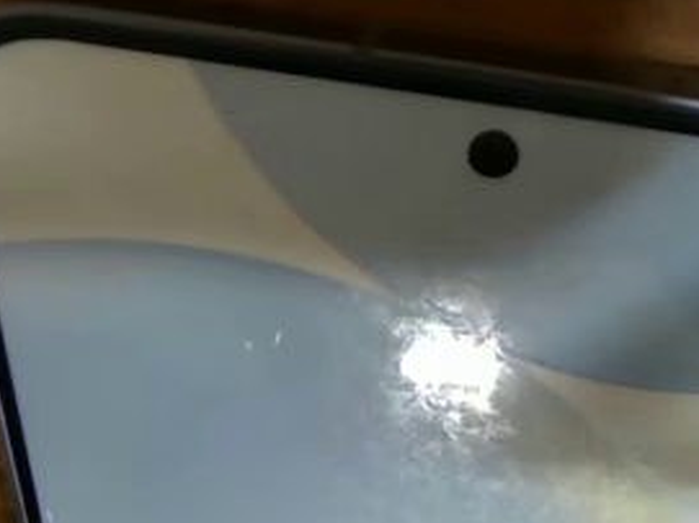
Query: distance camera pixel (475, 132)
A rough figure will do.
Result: Approx. 0.06 metres.
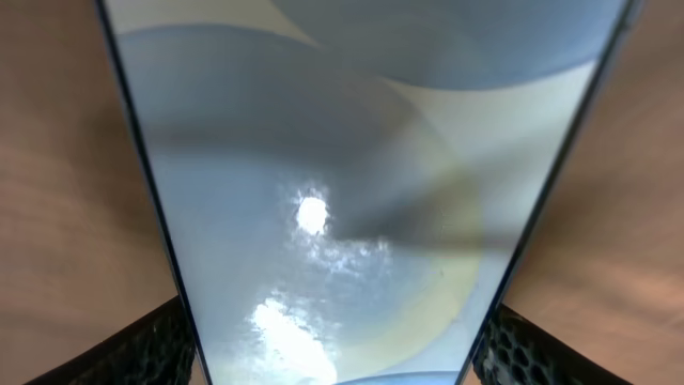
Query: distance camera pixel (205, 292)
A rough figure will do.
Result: Approx. 0.08 metres.
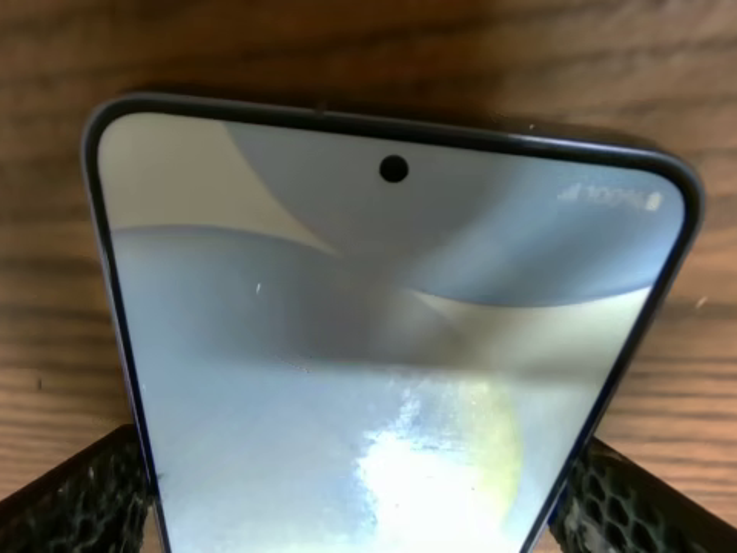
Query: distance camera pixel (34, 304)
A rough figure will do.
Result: Approx. 0.08 metres.
